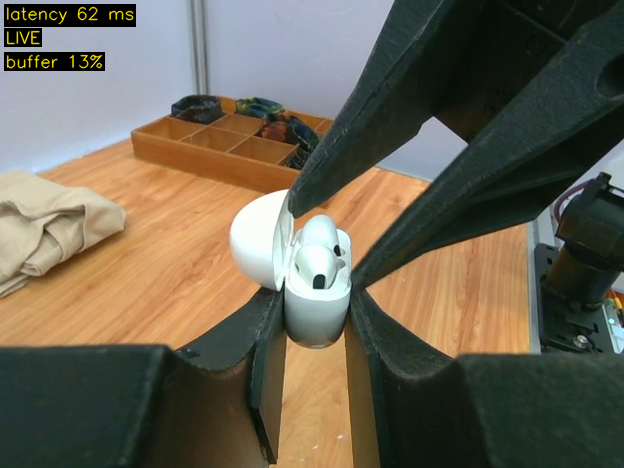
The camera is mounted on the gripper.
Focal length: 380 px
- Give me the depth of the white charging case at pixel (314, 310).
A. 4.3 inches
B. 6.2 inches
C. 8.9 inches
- A
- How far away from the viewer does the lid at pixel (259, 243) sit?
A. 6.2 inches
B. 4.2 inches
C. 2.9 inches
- B
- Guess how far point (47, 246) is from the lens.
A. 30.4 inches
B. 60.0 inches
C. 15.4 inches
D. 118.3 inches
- C
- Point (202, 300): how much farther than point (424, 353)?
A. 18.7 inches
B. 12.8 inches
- B
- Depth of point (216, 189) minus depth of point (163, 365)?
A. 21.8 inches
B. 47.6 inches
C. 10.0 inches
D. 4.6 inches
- A
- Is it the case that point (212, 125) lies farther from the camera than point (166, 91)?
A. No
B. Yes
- A
